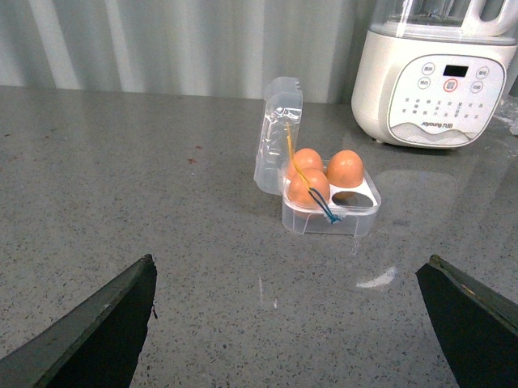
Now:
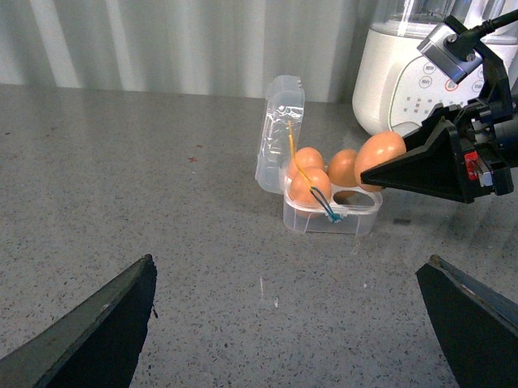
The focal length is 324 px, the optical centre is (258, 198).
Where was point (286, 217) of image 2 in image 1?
[284, 218]
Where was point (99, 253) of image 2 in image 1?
[99, 254]
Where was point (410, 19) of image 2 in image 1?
[409, 20]
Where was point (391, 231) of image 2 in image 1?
[390, 232]
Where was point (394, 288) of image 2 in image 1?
[393, 288]
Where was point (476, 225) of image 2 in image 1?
[474, 226]
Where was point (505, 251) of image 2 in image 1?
[503, 252]
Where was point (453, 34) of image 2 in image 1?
moved
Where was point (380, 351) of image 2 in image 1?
[378, 351]
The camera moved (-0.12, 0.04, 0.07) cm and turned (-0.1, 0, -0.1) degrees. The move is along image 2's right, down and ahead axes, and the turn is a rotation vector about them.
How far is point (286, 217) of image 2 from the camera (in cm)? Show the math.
Same point in image 1: (284, 218)
Lens distortion: small
With the camera's turn undone = (284, 218) rotated by (0.1, 0, 0.1) degrees = (284, 217)
Shift in x = 284 − 286 = -2 px, too small to triangulate
Depth by eye ≈ 33.7 cm
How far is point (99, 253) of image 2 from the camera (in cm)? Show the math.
Same point in image 1: (99, 254)
Lens distortion: small
With the camera's turn undone = (99, 254) rotated by (0.1, 0, 0.1) degrees = (99, 253)
Shift in x = 99 − 99 = 0 px, too small to triangulate
Depth by eye ≈ 29.3 cm
